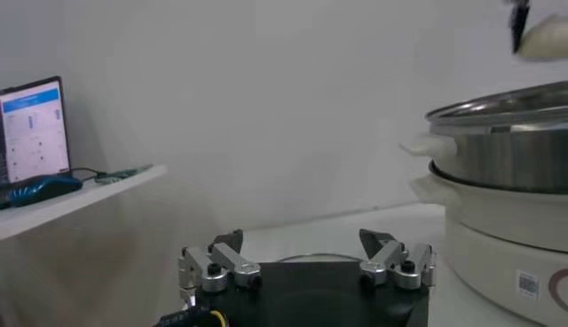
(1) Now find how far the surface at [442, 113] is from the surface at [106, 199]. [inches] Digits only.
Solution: 32.2
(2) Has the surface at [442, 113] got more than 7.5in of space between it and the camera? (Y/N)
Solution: Y.
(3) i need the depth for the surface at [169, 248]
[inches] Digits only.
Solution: 30.9
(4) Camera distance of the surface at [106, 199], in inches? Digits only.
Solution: 30.8
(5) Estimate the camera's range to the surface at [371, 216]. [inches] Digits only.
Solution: 25.6
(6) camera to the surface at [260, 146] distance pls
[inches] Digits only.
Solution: 27.4
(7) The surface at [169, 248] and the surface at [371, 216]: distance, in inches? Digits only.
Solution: 21.1
